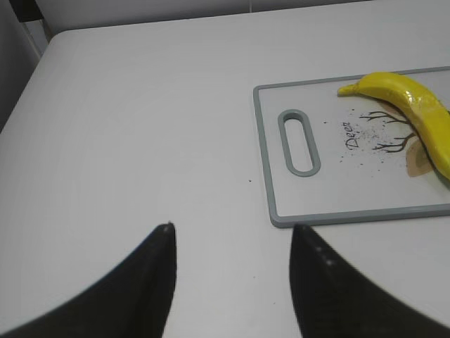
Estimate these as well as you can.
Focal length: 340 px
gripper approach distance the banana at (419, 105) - 310 millimeters
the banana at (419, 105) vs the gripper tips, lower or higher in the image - higher
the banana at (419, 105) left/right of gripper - right
